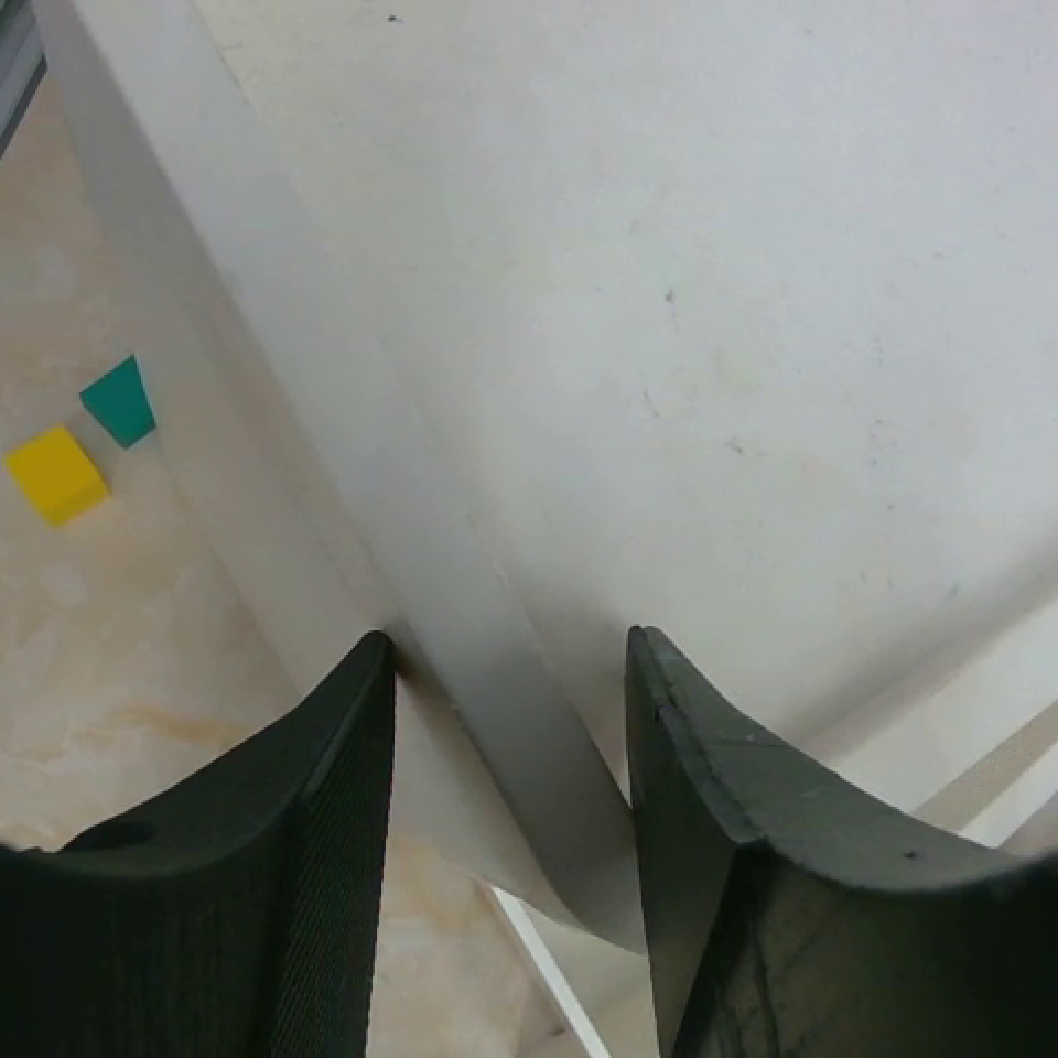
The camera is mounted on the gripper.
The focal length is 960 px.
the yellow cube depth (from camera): 34.4 centimetres
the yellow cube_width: 2.5 centimetres
